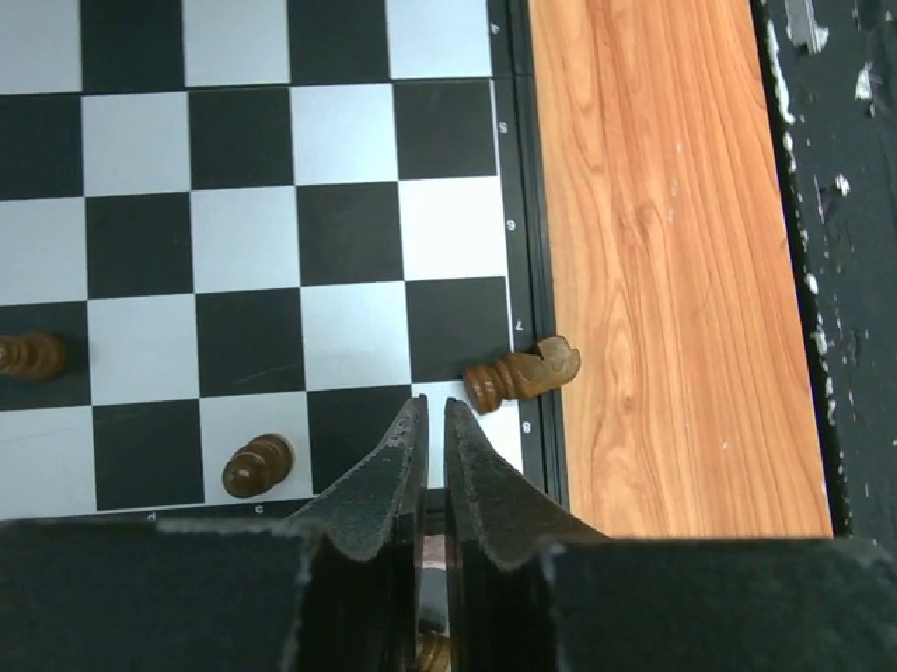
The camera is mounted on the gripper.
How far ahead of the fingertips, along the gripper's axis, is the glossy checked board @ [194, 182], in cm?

9.2 cm.

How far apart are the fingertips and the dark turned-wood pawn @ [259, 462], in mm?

56 mm.

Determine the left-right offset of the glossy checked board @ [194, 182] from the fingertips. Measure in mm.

Left: 84 mm.

